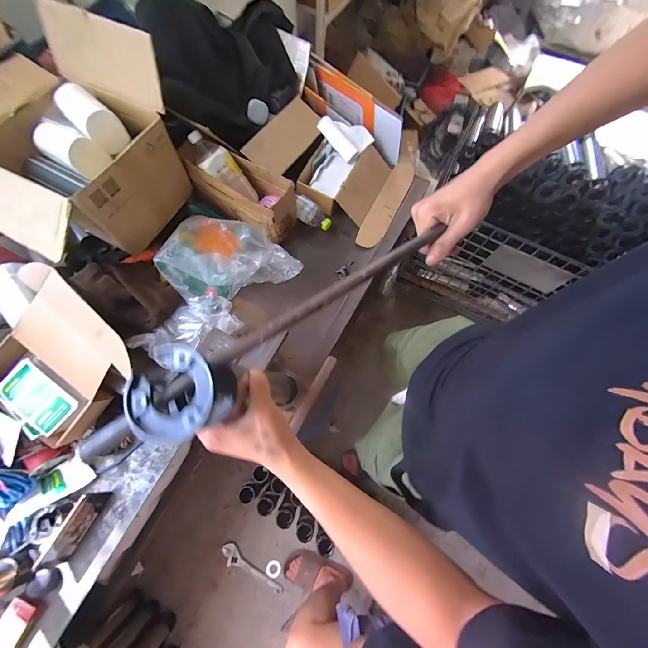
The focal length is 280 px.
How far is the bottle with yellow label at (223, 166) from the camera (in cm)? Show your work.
Edges: (188, 135), (259, 201)
True size parallel to the image plane ≈ 25.3 cm
Apparent size = √((259 - 188)² + (201 - 135)²) = 97 px
Depth = focal length × true size / apparent size = 280 × 25.3 / 97 = 73.0 cm
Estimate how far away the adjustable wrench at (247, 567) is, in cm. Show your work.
Edges: (223, 544), (279, 594)
True size parallel to the image plane ≈ 30.8 cm
Apparent size = √((279 - 223)² + (594 - 544)²) = 75 px
Depth = focal length × true size / apparent size = 280 × 30.8 / 75 = 115.0 cm
